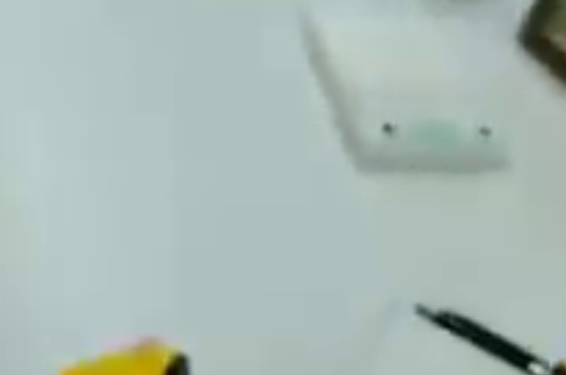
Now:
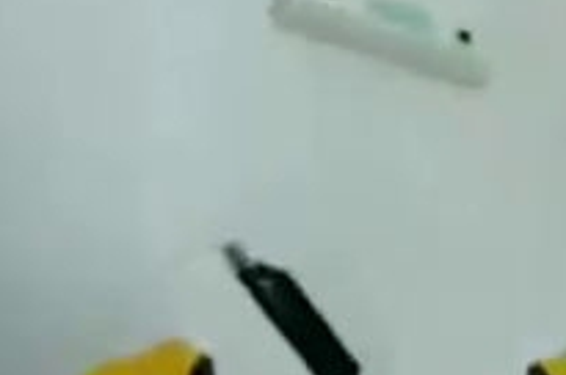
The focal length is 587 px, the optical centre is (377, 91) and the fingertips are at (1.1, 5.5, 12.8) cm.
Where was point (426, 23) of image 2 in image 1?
[457, 132]
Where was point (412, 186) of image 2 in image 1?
[499, 241]
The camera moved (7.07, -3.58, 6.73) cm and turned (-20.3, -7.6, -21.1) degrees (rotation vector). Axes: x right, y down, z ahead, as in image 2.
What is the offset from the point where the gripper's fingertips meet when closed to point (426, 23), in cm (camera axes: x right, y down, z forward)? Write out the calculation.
Same point in image 1: (457, 132)
Lens distortion: small
Corrected for the turn = (457, 132) rotated by (20.3, 7.6, 21.1) degrees = (559, -34)
Parallax in x = 559 - 426 = 133 px
Pixels from centre = 559 - 377 = 182 px
Depth = (focal length * move right - pixels from centre * move ahead) / parallax = (587 * 7.07 - 182 * 6.73) / 133 = (4150.09 - 1224.86) / 133 = 2925.23 / 133 = 22.0 cm
Right of the camera = (x - centre x) * depth / focal length = (426 - 377) * 22.0 / 587 = 1.8 cm
Down from the camera = (y - centre y) * depth / focal length = (23 - 91) * 22.0 / 587 = -2.5 cm
Offset = (right, down, depth) - fingertips = (1.8, -2.5, 22.0) - (1.1, 5.5, 12.8) = (0.7, -8.0, 9.2) cm
Between the fingers? no
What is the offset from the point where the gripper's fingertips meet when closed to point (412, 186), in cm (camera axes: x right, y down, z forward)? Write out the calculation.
Same point in image 1: (499, 241)
Lens distortion: small
Corrected for the turn = (499, 241) rotated by (20.3, 7.6, 21.1) degrees = (551, 83)
Parallax in x = 551 - 412 = 139 px
Pixels from centre = 551 - 377 = 174 px
Depth = (focal length * move right - pixels from centre * move ahead) / parallax = (587 * 7.07 - 174 * 6.73) / 139 = (4150.09 - 1171.02) / 139 = 2979.07 / 139 = 21.4 cm
Right of the camera = (x - centre x) * depth / focal length = (412 - 377) * 21.4 / 587 = 1.3 cm
Down from the camera = (y - centre y) * depth / focal length = (186 - 91) * 21.4 / 587 = 3.5 cm
Offset = (right, down, depth) - fingertips = (1.3, 3.5, 21.4) - (1.1, 5.5, 12.8) = (0.2, -2.0, 8.6) cm
Between the fingers? no
